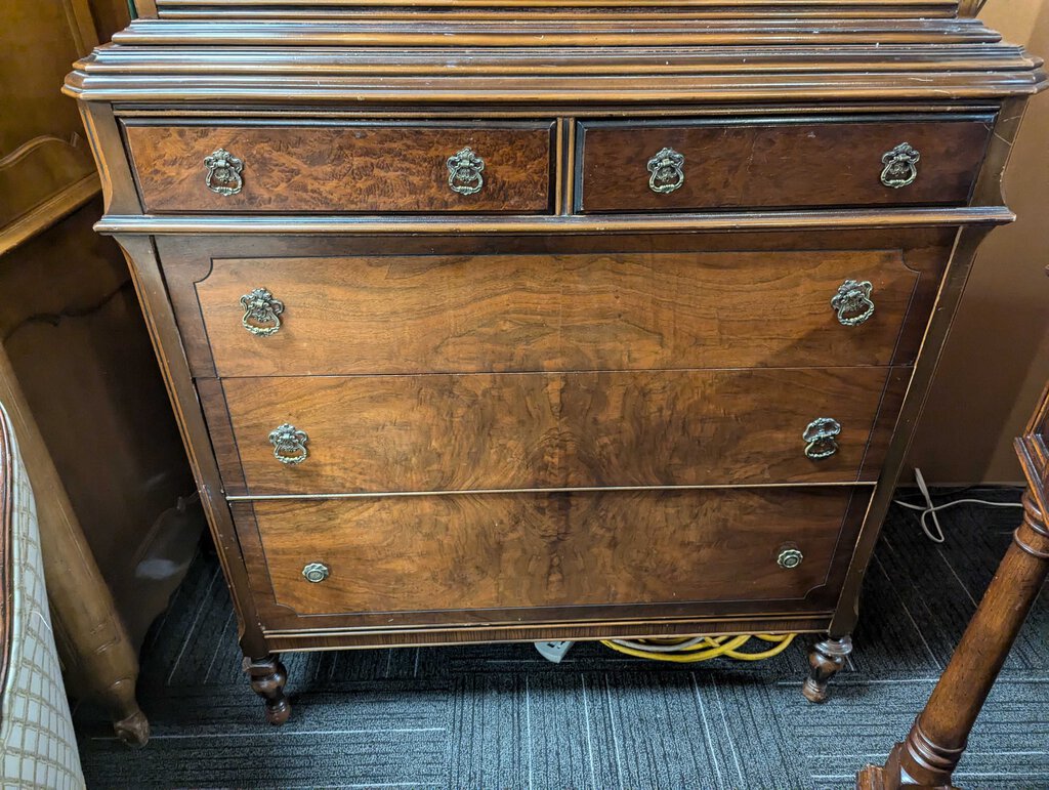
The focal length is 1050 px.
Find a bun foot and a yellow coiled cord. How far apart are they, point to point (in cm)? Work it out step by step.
Bun foot: pixel (269, 687), depth ≈ 147.2 cm
Yellow coiled cord: pixel (700, 647), depth ≈ 160.3 cm
Gap across the image ≈ 62.7 cm
Depth gap = 160.3 − 147.2 = 13.1 cm
Distance = √(gap across the image² + depth gap²) = √(62.7² + 13.1²) = 64.1 cm
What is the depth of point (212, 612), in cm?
168.7
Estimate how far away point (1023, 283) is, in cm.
170.7
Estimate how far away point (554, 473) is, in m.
1.33
